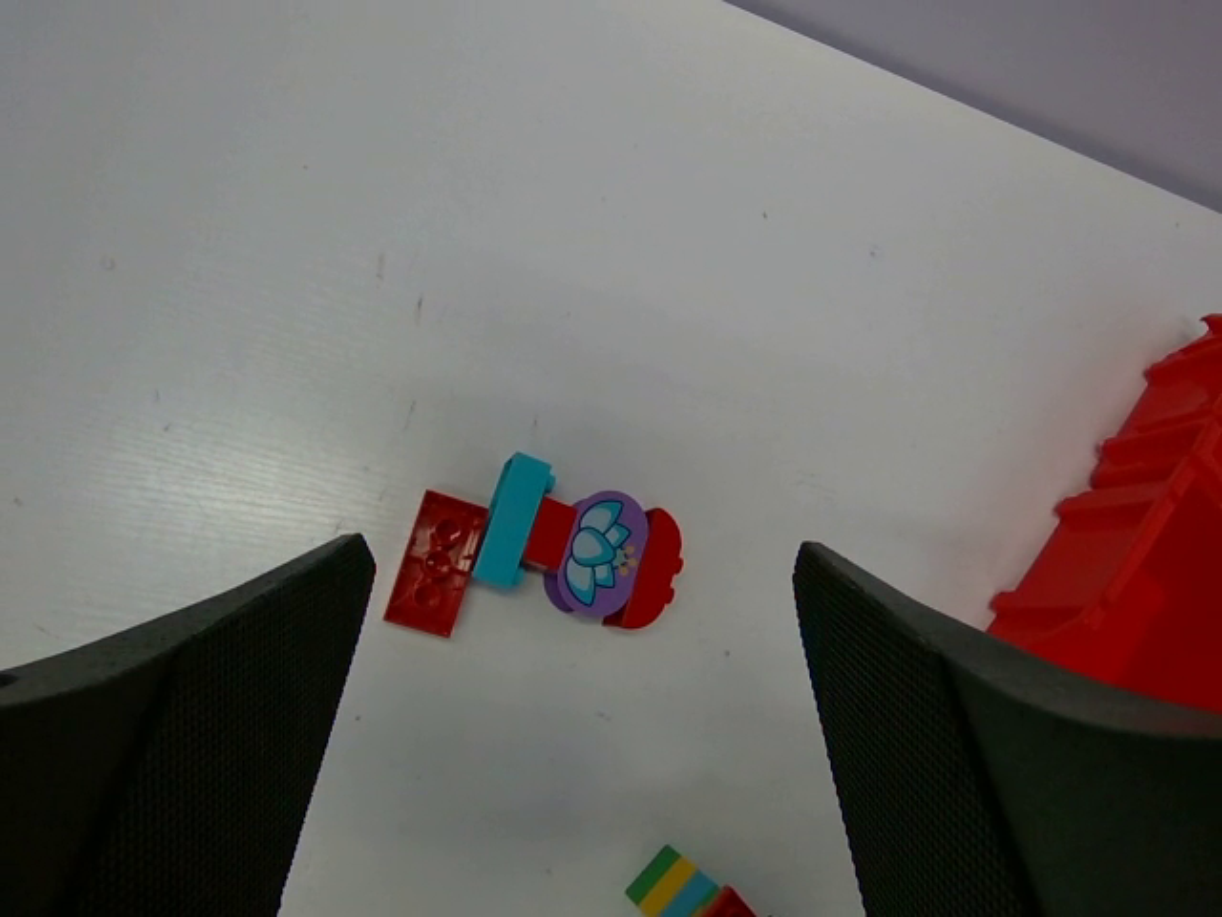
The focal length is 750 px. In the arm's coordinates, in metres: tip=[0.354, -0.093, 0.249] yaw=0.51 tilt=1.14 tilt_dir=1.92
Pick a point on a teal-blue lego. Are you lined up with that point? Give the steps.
Teal-blue lego: pixel (527, 478)
Spot straight below the gripper: (449, 601)
Error right in the picture ≈ 0.032 m
Error up in the picture ≈ 0.058 m
Picture right, in the arm's axes = (cos(yaw), sin(yaw)) = (cos(0.51), sin(0.51)) = (0.873, 0.488)
Picture up, in the arm's axes = (-sin(yaw), cos(yaw)) = (-0.488, 0.873)
Move = error right × picture right + error up × picture up = 0.032 × (0.873, 0.488) + 0.058 × (-0.488, 0.873) = (0.000, 0.066) m
Goal = tip + move = (0.354, -0.093) + (0.000, 0.066) = (0.354, -0.027) m
Distance to move = √(0.000² + 0.066²) = 0.066 m
Lined up (within 0.02 m)? 0.066 ≥ 0.02, so no
